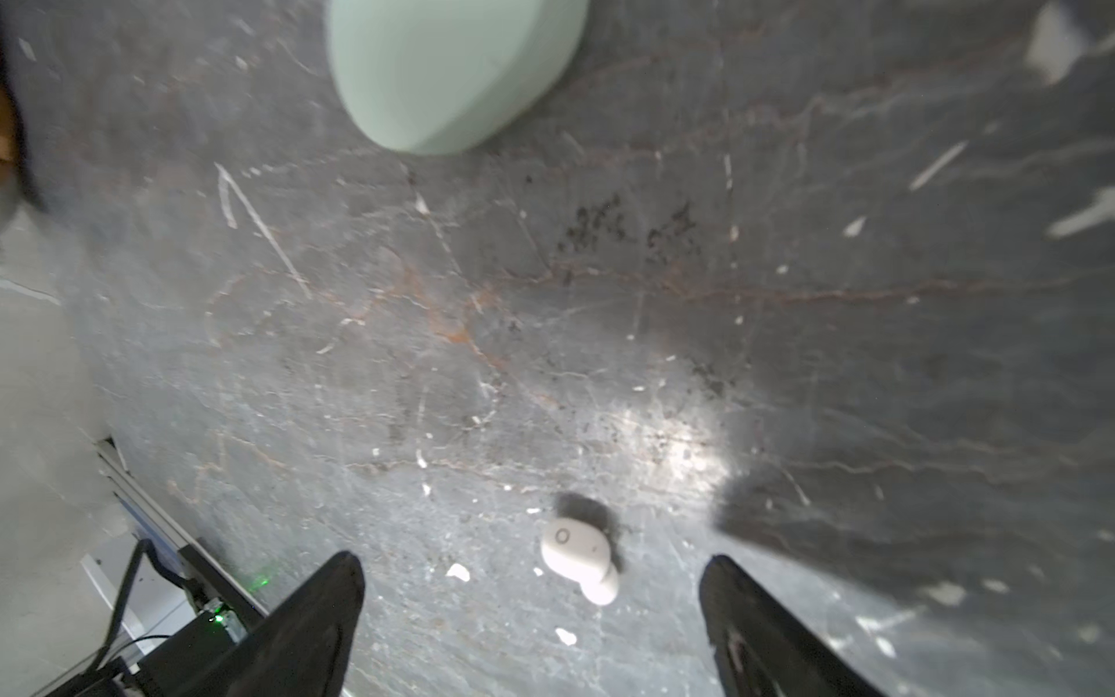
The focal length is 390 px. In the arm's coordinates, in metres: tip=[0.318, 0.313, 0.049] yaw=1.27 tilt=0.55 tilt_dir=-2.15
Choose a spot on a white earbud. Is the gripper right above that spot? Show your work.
White earbud: at (575, 545)
Where the gripper would land: (585, 488)
Offset right in the image ≈ 0.001 m
Offset up in the image ≈ -0.016 m
Image right, in the arm's axes = (cos(yaw), sin(yaw)) = (cos(1.27), sin(1.27)) = (0.296, 0.955)
Image up, in the arm's axes = (-sin(yaw), cos(yaw)) = (-0.955, 0.296)
Move = offset right × image right + offset up × image up = 0.001 × (0.296, 0.955) + (-0.016) × (-0.955, 0.296) = (0.016, -0.004) m
Target = tip + move = (0.318, 0.313) + (0.016, -0.004) = (0.334, 0.309) m
Length of the move = √(0.016² + (-0.004)²) = 0.016 m
Lined up (within 0.02 m)? 0.016 < 0.02, so yes
